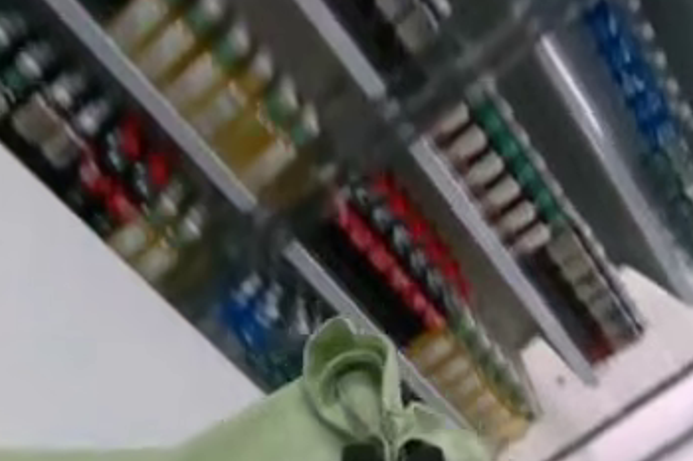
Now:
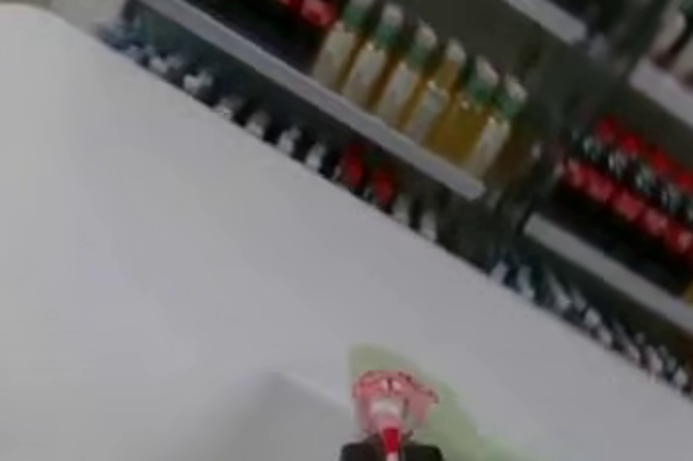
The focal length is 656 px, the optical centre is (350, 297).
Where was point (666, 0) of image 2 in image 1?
[457, 90]
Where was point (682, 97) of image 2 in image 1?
[448, 179]
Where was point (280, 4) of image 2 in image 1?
out of view
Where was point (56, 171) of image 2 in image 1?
out of view
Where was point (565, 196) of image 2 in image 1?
[328, 234]
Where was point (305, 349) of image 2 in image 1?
out of view
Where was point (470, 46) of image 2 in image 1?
[279, 62]
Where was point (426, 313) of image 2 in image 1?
[99, 365]
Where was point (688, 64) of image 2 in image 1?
[460, 152]
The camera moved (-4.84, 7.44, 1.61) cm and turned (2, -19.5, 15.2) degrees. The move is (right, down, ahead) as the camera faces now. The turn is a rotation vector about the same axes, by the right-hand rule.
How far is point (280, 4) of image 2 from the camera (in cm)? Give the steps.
In image 1: out of view, so can't triangulate
Depth ≈ 126.7 cm
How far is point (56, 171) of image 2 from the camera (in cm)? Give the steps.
In image 1: out of view, so can't triangulate
Depth ≈ 33.5 cm
